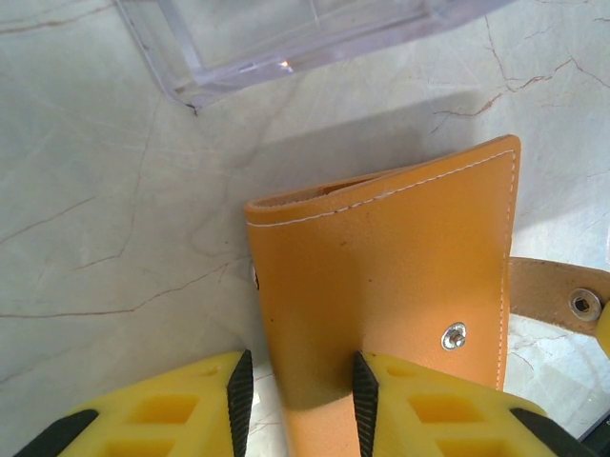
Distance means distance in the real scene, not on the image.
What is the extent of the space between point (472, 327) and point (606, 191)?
0.12 meters

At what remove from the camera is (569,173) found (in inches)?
5.91

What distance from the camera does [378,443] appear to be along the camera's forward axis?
0.07 m

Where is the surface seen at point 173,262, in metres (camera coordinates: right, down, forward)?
(-0.026, 0.007, 0.077)

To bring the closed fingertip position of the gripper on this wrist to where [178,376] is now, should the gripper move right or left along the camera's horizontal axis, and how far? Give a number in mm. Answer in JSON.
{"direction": "left", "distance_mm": 25}

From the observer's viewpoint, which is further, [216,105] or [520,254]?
[520,254]

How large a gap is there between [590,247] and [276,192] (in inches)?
6.98

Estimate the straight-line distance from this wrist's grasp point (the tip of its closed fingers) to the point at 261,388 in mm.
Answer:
14

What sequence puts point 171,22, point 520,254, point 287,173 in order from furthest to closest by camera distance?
point 520,254 > point 287,173 > point 171,22

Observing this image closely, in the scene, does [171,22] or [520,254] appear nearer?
[171,22]

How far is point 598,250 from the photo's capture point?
187 mm

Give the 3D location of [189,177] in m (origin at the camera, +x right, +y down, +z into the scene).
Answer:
(-0.022, -0.010, 0.073)

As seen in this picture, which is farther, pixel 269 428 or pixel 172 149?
pixel 269 428

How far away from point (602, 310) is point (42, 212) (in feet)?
0.47

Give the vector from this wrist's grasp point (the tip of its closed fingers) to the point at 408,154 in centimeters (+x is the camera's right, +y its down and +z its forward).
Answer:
(2.9, -5.6, 0.9)

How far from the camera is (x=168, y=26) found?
2.53 inches

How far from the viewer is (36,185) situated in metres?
0.06

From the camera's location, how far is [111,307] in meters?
0.07

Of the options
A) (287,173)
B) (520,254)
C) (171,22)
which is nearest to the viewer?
(171,22)

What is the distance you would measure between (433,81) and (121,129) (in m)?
0.08

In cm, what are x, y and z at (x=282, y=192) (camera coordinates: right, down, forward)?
(-0.4, -0.8, 8.4)

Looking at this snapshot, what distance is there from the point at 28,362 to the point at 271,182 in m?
0.06

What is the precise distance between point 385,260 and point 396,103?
40 mm

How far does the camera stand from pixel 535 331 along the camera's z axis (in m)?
0.18

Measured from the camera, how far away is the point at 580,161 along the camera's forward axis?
0.15 metres

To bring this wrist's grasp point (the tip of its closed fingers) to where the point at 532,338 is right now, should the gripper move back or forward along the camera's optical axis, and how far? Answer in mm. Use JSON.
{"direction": "forward", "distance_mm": 84}

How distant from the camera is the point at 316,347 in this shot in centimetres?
8.5
